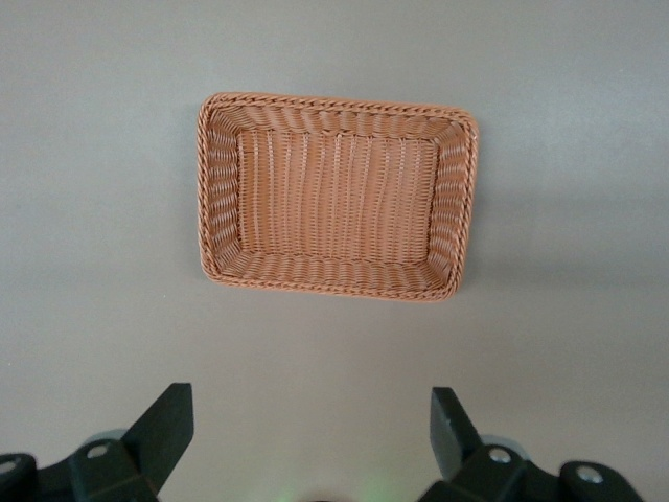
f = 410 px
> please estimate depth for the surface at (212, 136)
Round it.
52 cm.
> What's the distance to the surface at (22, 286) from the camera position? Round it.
62 cm.
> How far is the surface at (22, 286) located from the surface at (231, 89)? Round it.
44 cm.
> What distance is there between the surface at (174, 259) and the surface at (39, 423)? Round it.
38 cm.
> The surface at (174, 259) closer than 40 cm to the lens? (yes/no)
No.
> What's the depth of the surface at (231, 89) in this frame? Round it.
55 cm.
